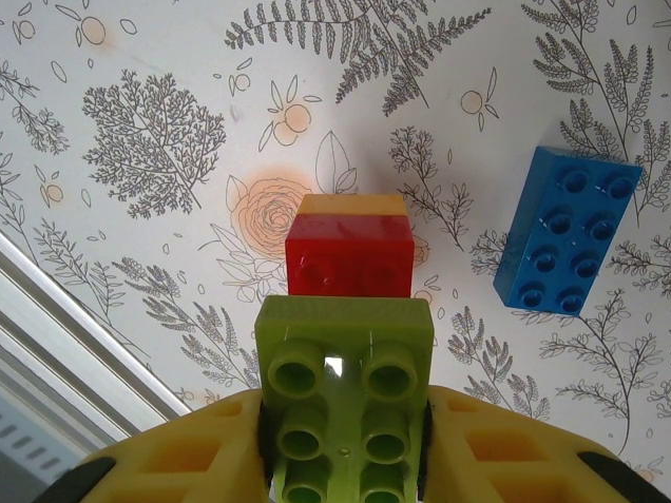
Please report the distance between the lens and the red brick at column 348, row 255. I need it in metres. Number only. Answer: 0.103
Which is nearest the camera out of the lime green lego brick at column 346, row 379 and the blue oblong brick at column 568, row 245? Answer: lime green lego brick
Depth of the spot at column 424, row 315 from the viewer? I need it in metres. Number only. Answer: 0.074
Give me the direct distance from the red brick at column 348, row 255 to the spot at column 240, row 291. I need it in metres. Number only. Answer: 0.108
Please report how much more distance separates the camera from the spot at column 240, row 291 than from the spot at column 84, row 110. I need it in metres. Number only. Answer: 0.032
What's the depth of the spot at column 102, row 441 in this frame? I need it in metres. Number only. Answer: 0.249
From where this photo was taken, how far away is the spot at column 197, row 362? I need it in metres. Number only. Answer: 0.218
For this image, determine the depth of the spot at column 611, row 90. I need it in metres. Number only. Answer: 0.150
